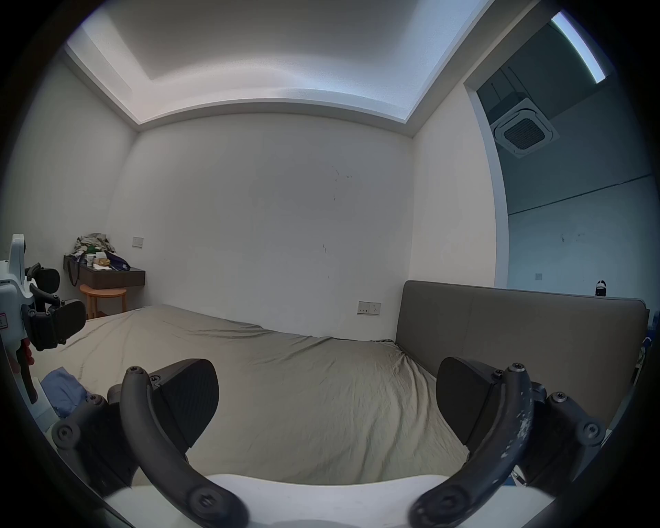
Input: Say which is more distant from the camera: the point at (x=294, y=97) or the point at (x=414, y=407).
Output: I'd go with the point at (x=294, y=97).
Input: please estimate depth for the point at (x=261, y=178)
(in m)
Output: It's 1.39 metres away.
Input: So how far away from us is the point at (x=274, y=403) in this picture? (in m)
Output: Approximately 0.56 metres.
